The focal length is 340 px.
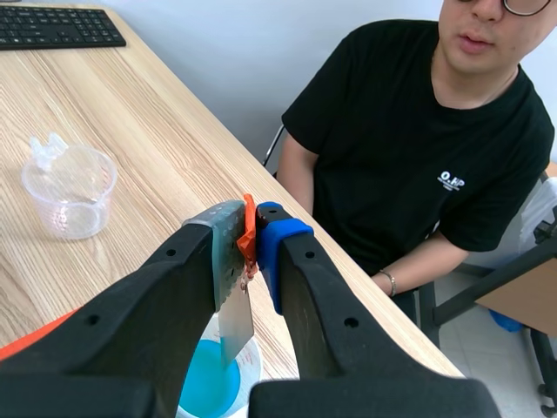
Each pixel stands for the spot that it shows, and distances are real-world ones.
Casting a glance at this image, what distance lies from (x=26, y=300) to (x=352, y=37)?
641 millimetres

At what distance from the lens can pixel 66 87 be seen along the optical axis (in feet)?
1.896

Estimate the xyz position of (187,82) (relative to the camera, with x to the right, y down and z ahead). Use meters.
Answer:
(-0.261, -0.339, 0.922)

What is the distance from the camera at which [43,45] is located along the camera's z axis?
610mm

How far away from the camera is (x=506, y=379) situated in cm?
149.1

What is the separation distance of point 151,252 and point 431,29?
22.80 inches

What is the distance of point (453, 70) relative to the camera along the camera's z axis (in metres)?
0.544

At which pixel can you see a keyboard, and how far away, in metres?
(56, 26), 0.645 metres

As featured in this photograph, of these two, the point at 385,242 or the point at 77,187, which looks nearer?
the point at 77,187

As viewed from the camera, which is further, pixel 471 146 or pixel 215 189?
pixel 471 146

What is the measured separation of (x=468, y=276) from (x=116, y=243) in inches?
71.84

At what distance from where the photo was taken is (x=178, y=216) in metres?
0.501

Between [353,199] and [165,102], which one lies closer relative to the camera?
[165,102]

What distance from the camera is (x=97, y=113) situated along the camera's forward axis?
1.859 ft

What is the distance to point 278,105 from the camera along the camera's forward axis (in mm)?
992

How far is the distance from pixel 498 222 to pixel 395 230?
0.211 metres

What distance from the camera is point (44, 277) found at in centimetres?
38.4

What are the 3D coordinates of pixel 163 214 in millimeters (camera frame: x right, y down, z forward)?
(-174, 11, 493)
